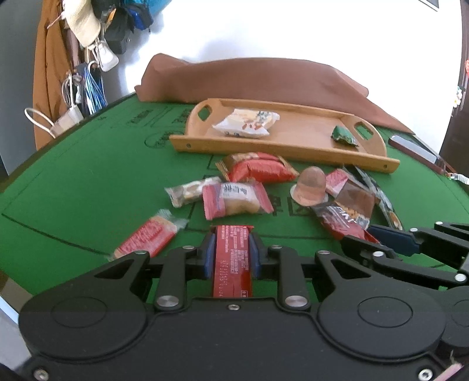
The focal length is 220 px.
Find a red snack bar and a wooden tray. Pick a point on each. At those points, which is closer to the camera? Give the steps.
Red snack bar: pixel (266, 168), depth ~ 25.2 cm
Wooden tray: pixel (300, 137), depth ~ 38.5 cm
Comparison: 25.2 < 38.5
Closer: red snack bar
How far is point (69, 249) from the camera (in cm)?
17.6
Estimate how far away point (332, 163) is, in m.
0.31
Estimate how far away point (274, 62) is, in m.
0.57
